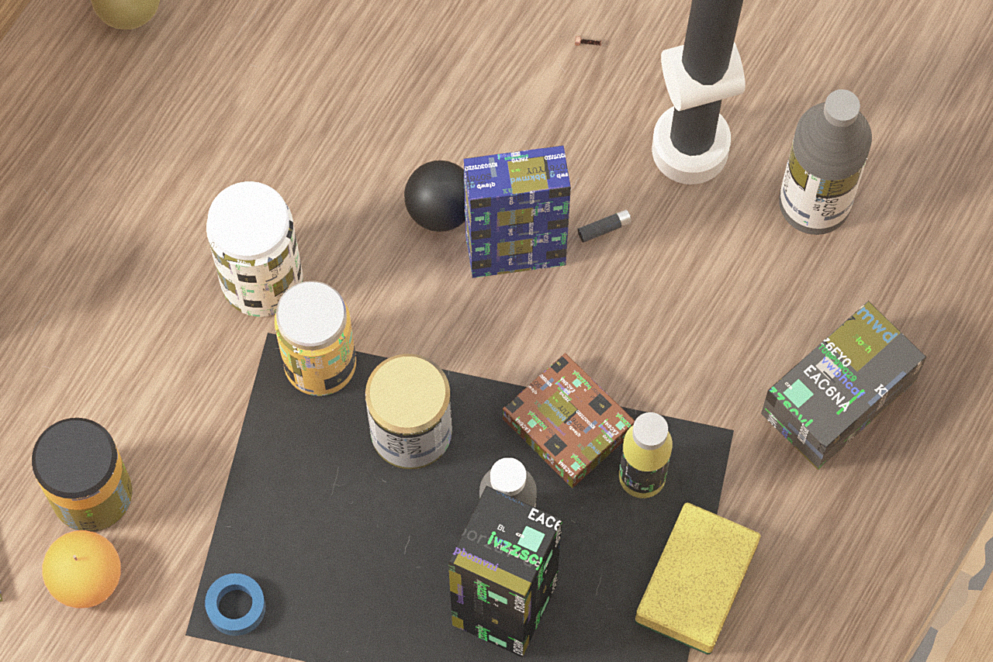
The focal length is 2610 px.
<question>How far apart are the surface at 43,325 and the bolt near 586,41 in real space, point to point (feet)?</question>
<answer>1.9</answer>
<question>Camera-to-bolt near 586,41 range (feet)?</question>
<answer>8.3</answer>
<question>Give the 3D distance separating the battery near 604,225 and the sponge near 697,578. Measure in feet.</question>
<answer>1.2</answer>
